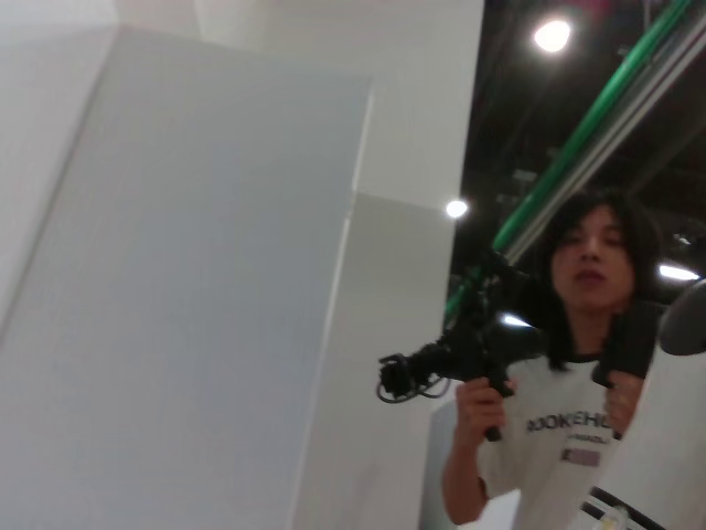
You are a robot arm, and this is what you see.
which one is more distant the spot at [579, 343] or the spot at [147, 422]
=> spot at [579, 343]
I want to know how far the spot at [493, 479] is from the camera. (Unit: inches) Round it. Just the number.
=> 44
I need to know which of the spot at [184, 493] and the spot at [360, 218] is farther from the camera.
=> spot at [360, 218]
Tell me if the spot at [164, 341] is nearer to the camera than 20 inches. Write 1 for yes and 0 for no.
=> 0
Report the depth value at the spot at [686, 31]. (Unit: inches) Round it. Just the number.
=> 98
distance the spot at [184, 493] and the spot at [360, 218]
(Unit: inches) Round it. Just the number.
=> 48
